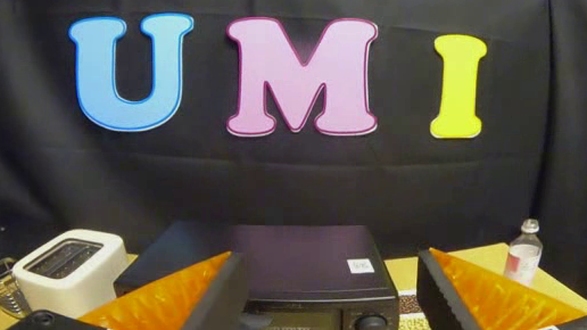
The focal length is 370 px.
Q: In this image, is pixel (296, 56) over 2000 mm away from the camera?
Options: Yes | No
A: No
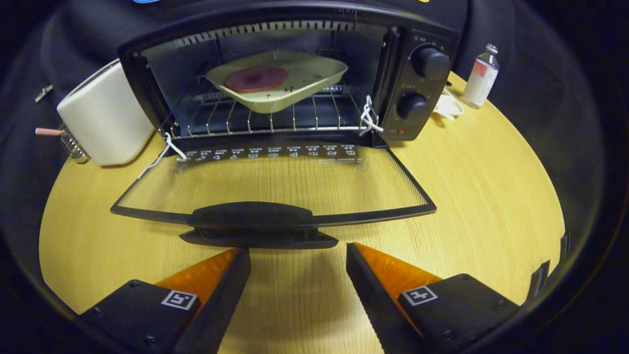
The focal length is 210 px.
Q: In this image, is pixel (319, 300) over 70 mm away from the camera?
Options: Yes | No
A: Yes
